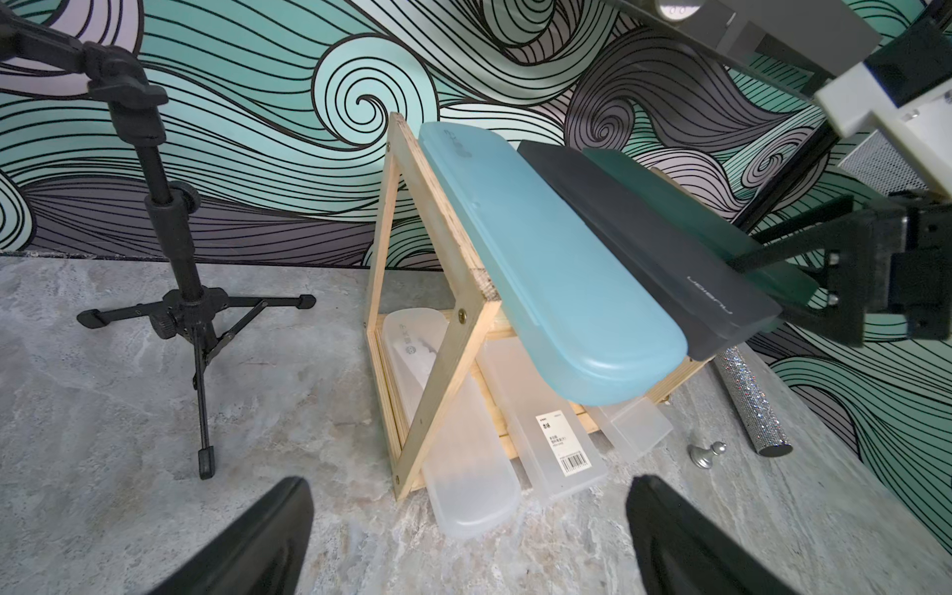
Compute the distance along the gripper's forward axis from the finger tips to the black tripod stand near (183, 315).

7 inches

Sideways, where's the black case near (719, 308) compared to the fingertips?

6 inches to the right

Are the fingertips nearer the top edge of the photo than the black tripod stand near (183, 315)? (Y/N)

N

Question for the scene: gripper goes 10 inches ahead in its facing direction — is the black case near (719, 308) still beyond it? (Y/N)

N

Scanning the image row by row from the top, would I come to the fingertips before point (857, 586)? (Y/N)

Y

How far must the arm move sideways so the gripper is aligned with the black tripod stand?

9 inches to the left

